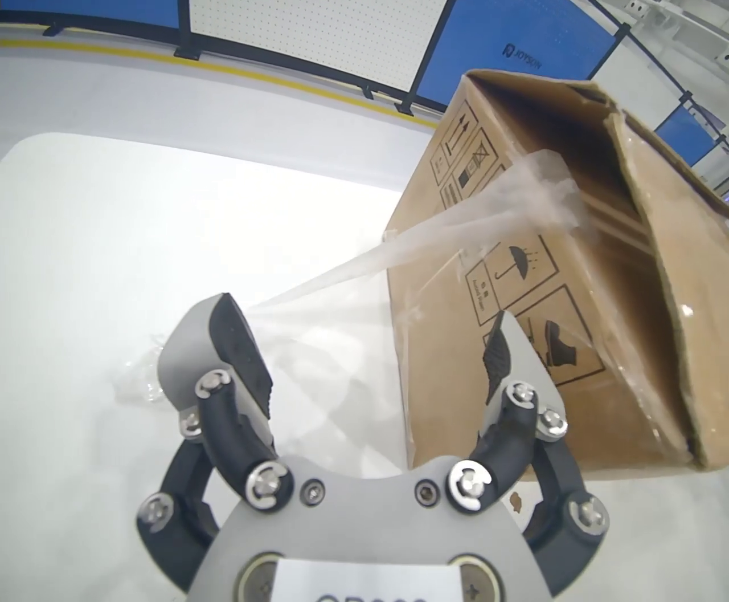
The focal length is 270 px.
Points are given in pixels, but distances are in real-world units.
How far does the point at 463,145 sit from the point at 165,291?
0.765 feet

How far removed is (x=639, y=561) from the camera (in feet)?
0.673

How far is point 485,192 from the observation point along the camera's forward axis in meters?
0.142

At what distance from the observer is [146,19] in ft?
4.329

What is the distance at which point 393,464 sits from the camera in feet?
0.628

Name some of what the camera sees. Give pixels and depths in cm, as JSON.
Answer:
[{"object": "box", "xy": [541, 297], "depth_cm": 11.8}]

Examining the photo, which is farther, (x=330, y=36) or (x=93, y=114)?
(x=330, y=36)

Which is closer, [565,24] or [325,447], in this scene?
[325,447]

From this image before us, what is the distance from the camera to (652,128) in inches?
104.51

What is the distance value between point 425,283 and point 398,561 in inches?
7.02

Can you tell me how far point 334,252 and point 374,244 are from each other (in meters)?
0.049

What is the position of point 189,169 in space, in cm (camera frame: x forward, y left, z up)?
(26.5, 18.3, 13.2)

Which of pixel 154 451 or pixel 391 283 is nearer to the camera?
pixel 154 451

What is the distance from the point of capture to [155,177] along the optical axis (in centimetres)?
24.6

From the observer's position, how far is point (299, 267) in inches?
9.87

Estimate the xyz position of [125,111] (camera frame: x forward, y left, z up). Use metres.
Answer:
(1.123, 1.107, 0.849)

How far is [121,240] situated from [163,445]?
0.534 feet

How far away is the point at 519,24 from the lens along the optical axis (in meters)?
1.716
